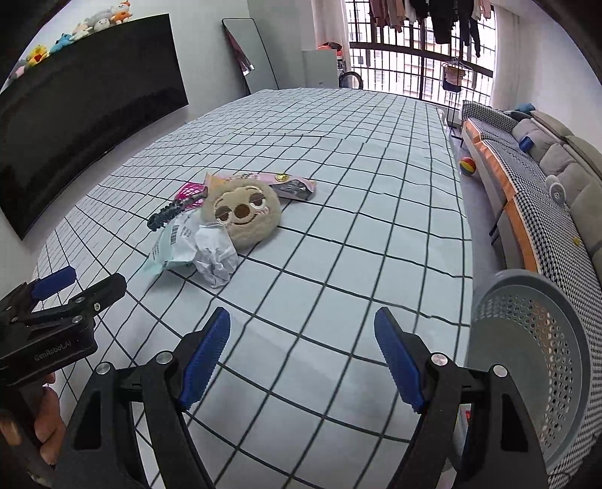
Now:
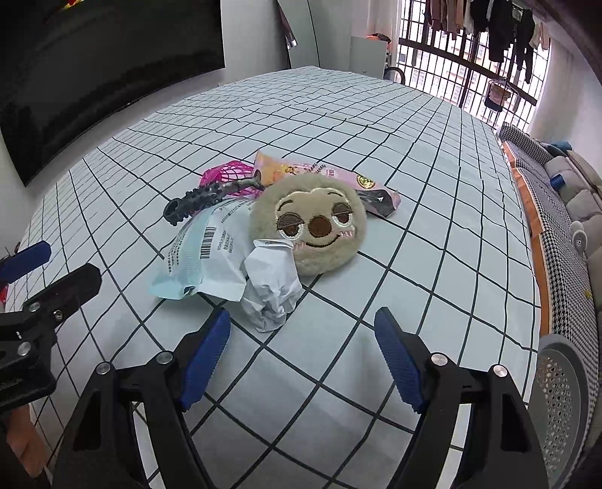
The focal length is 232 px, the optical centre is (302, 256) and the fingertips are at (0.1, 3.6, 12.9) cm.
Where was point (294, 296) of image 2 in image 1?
[230, 257]
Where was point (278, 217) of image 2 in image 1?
[215, 211]
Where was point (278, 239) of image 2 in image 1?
[216, 223]
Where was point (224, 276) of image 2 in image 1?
[184, 250]
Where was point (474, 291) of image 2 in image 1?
[387, 237]
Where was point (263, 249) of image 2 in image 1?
[204, 229]
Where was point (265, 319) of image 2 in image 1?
[214, 277]
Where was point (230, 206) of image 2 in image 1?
[189, 212]
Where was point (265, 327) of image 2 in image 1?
[216, 283]
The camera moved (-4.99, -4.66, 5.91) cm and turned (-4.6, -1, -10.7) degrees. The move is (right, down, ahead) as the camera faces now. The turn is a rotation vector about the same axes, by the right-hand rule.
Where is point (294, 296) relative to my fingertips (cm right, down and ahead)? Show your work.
Same point in image 1: (230, 257)
Lens distortion: small
Without the rotation = (230, 257) rotated by (4.6, 1, 10.7) degrees = (237, 225)
Shift in y = 225 - 296 = -71 px
Pixels from centre = 225 - 256 = -31 px
Depth = (focal length * move down - pixels from centre * move ahead) / shift = (232 * (-4.66) - (-31) * 5.91) / (-71) = (-1081.12 - (-183.21)) / (-71) = -897.91 / (-71) = 12.6 cm
Right of the camera = (x - centre x) * depth / focal length = (294 - 302) * 12.6 / 232 = -0.4 cm
Down from the camera = (y - centre y) * depth / focal length = (296 - 256) * 12.6 / 232 = 2.2 cm
Offset = (right, down, depth) - fingertips = (-0.4, 2.2, 12.6) - (0.1, 3.6, 12.9) = (-0.5, -1.4, -0.3) cm
Between the fingers? maybe
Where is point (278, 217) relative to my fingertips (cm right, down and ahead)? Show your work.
Same point in image 1: (215, 211)
Lens distortion: too large to triangulate
Depth ~ 13.2 cm
Right of the camera = (x - centre x) * depth / focal length = (278 - 302) * 13.2 / 232 = -1.4 cm
Down from the camera = (y - centre y) * depth / focal length = (217 - 256) * 13.2 / 232 = -2.2 cm
Offset = (right, down, depth) - fingertips = (-1.4, -2.2, 13.2) - (0.1, 3.6, 12.9) = (-1.5, -5.8, 0.3) cm
Between the fingers? no
